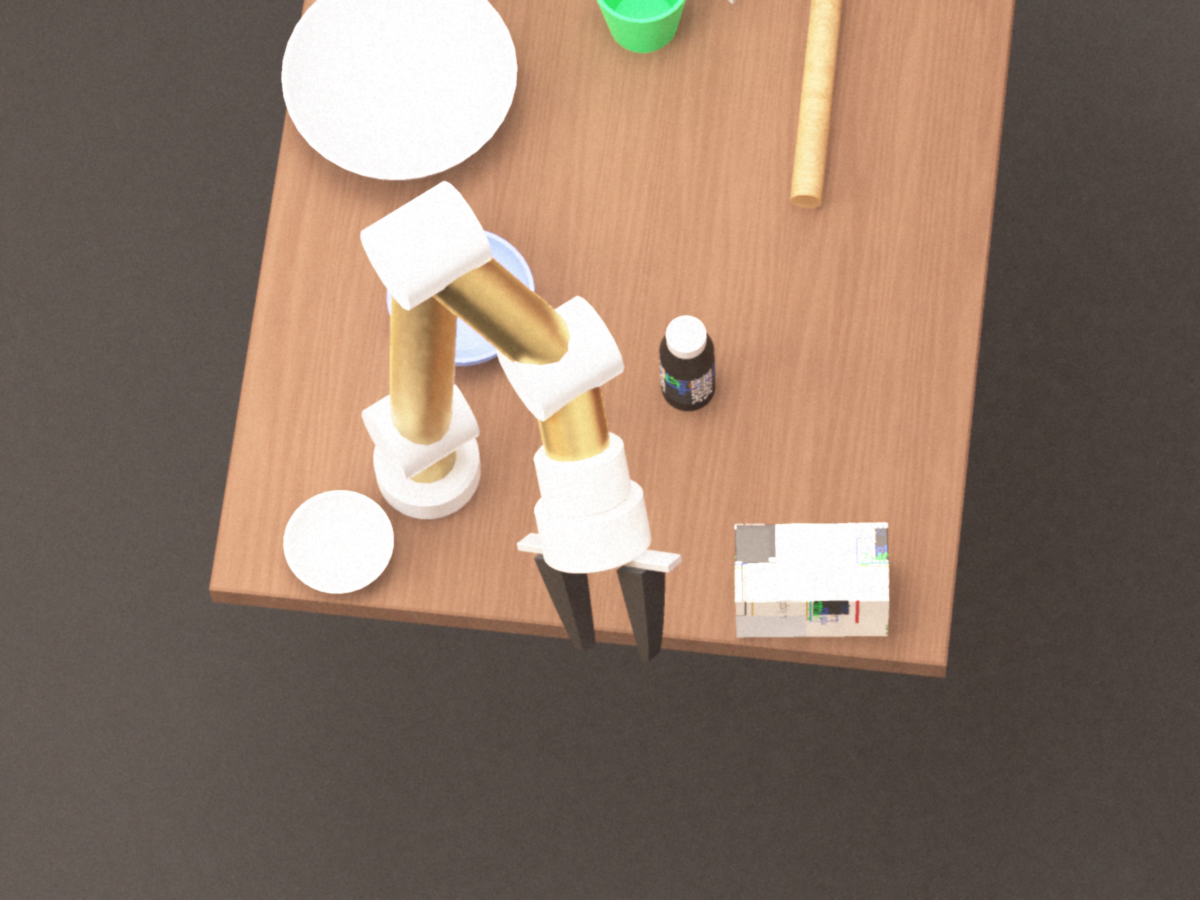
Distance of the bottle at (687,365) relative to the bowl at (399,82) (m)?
0.37 meters
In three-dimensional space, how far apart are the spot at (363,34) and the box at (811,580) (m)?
0.61 meters
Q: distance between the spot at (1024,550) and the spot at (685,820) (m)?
0.40 meters
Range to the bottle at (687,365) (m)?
4.03 meters
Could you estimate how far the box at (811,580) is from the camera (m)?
3.96 meters
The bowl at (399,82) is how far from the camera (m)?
4.22 meters
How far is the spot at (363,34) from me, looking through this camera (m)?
4.22 meters
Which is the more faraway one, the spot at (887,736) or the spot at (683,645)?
the spot at (887,736)
